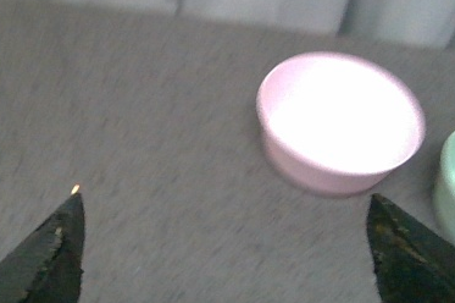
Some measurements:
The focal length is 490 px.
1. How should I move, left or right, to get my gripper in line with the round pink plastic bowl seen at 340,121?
Right for the round pink plastic bowl seen at 340,121.
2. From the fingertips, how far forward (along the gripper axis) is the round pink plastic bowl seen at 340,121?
Approximately 10.5 in.
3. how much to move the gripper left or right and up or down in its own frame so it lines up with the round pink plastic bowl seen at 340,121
To line the gripper up with the round pink plastic bowl seen at 340,121 in its own frame, it should move 5.0 in to the right and 5.9 in down.
